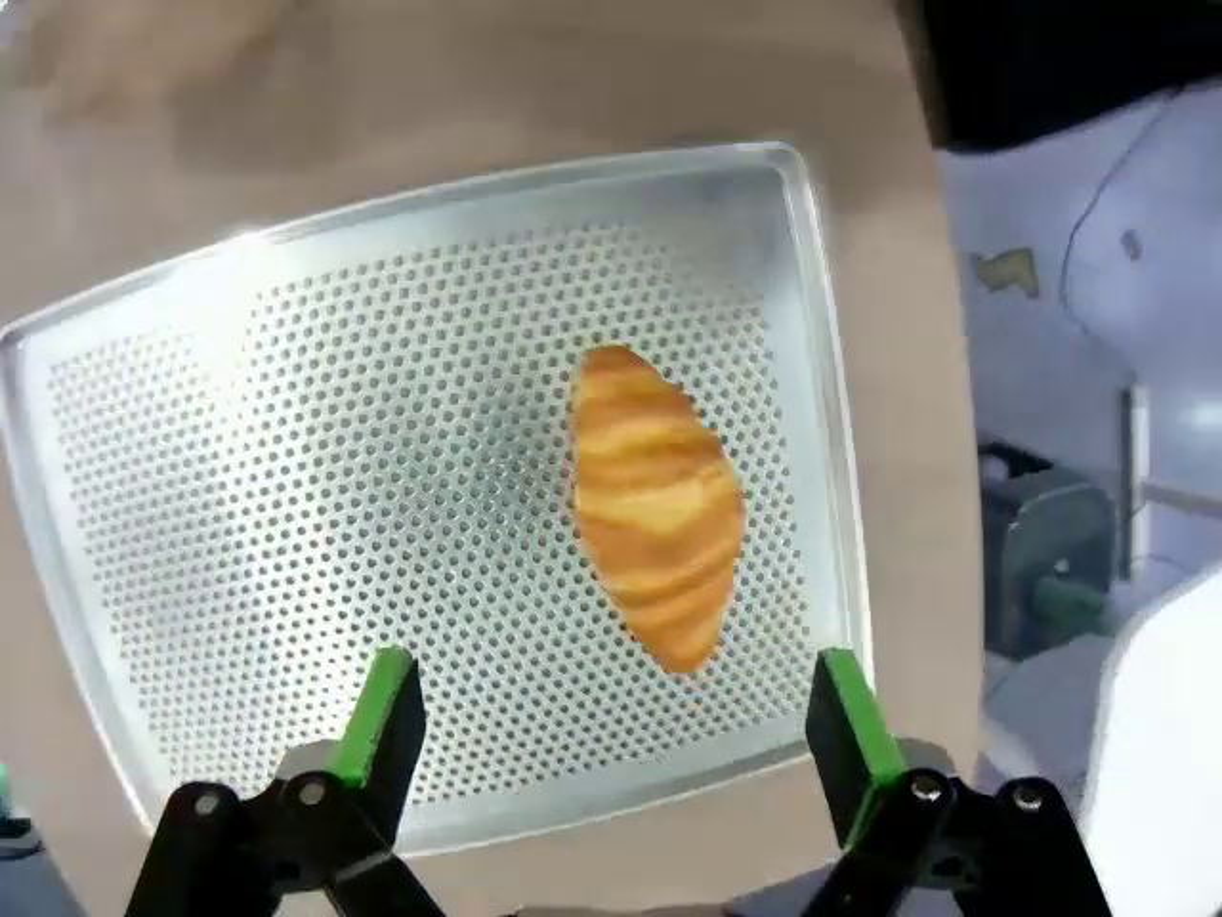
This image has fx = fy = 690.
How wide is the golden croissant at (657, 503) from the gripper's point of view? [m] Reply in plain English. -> The physical width of the golden croissant at (657, 503) comes out to 0.068 m.
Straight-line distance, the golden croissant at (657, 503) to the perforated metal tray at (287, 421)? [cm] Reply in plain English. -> From the golden croissant at (657, 503) to the perforated metal tray at (287, 421) it is 16.5 cm.
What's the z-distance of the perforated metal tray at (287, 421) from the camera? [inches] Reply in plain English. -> From the lens, the perforated metal tray at (287, 421) is about 11.0 in away.
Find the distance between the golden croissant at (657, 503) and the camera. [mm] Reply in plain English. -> The golden croissant at (657, 503) lies at roughly 260 mm from the camera.
